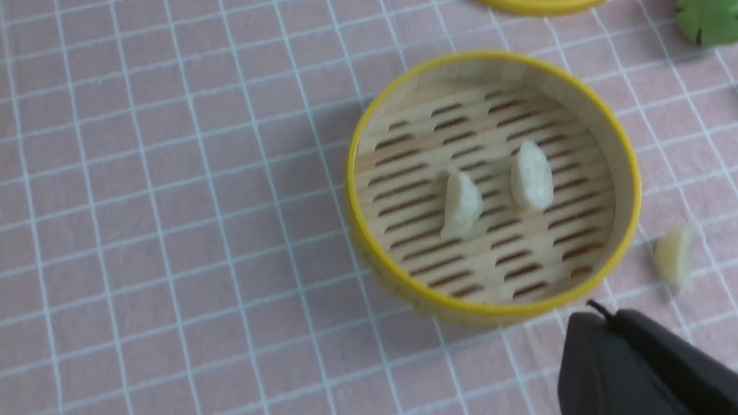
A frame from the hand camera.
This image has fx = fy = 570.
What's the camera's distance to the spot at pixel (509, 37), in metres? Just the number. 0.532
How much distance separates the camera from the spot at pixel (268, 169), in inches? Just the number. 19.5
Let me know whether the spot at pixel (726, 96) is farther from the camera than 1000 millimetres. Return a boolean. false
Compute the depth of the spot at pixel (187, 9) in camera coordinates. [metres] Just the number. 0.547
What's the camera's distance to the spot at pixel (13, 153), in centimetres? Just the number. 50.2
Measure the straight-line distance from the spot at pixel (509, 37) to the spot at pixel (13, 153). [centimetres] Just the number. 44.9
